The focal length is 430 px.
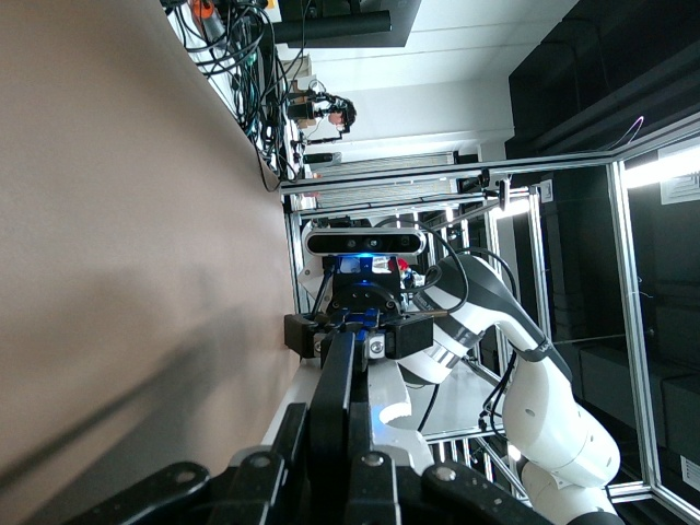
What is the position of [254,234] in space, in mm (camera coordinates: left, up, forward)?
(202, 66, 861)

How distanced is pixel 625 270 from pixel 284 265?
113.4cm

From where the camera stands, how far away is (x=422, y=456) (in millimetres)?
177

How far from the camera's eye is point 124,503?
0.098m

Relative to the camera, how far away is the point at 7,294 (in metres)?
0.206

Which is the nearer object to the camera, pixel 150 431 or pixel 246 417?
pixel 150 431

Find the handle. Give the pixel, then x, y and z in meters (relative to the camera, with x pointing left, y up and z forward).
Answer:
[341,377], at (0.005, -0.044, 0.168)

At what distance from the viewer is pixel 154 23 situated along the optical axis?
441 mm

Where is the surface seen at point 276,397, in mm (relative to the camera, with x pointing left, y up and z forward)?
(164, -276, 898)

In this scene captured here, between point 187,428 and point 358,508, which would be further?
point 187,428

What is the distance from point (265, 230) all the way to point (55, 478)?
2.669 ft

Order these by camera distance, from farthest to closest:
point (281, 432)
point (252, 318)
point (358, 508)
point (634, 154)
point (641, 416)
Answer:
point (641, 416), point (634, 154), point (252, 318), point (281, 432), point (358, 508)

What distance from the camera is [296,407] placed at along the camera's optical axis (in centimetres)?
15.7

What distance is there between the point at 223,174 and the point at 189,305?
286 millimetres

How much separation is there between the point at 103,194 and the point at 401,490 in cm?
29.6

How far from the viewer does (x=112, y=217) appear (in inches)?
12.33

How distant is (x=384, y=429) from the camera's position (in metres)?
0.199

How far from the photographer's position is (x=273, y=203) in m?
1.221
